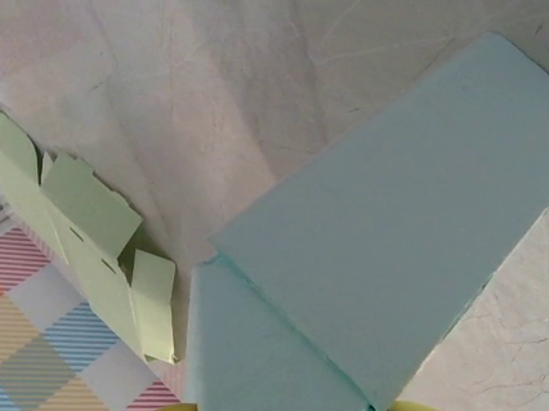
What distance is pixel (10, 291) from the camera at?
about 79.4 cm

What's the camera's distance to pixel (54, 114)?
about 39.5 cm

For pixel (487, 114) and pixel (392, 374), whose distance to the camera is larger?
pixel (487, 114)

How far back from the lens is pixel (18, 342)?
about 76.1 cm

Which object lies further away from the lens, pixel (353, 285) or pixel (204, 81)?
pixel (204, 81)

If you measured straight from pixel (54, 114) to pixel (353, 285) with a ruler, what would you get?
about 36.7 cm

